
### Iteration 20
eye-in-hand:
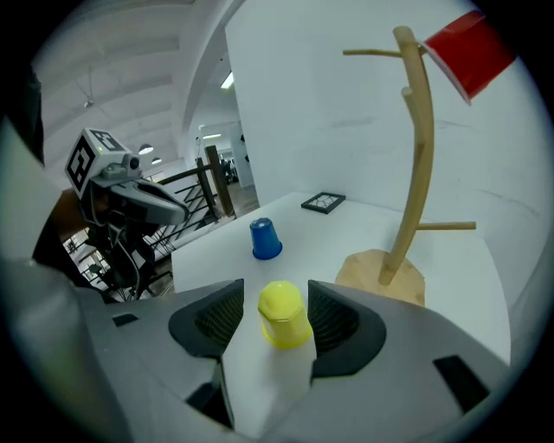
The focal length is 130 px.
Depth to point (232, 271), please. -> 27.2 centimeters
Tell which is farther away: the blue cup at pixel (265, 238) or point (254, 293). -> the blue cup at pixel (265, 238)
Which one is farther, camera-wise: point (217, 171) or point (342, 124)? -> point (217, 171)
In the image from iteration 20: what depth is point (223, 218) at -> 219.4 centimeters
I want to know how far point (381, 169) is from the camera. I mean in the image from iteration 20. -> 34.2 centimeters

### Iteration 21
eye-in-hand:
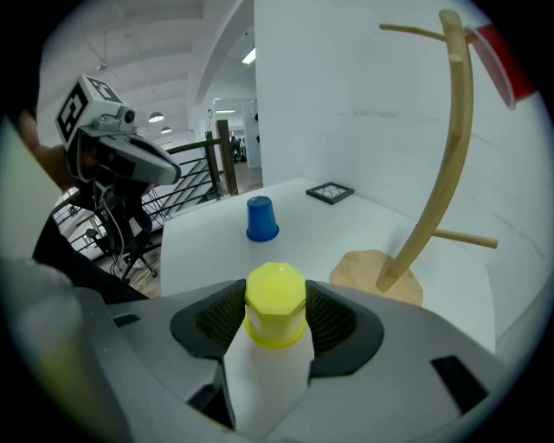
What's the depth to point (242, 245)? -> 26.6 centimeters
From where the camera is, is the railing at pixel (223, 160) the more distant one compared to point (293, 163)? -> yes
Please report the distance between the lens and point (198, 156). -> 179.2 centimeters
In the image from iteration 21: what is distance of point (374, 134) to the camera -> 30.9 centimeters
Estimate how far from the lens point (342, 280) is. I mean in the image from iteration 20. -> 19.6 centimeters
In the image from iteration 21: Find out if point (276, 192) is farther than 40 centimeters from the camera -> yes
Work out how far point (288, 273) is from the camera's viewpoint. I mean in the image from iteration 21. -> 9.9 centimeters
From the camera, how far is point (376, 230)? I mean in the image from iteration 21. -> 27.5 centimeters
